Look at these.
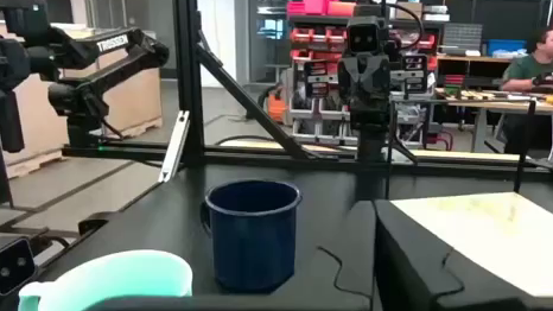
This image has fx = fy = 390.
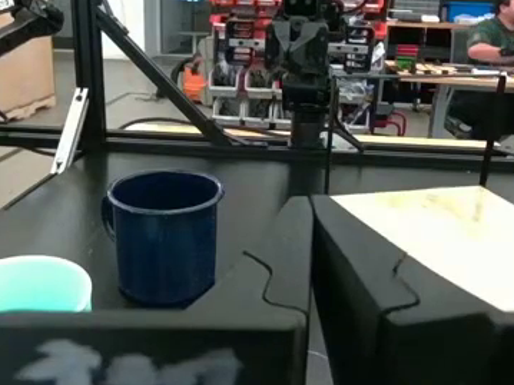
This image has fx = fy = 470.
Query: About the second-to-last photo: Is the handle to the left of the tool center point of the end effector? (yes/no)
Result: yes
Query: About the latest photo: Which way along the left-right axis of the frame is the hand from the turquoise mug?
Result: right
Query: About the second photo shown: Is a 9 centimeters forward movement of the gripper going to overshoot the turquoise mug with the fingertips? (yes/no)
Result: no
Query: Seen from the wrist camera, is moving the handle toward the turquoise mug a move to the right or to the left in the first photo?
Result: right
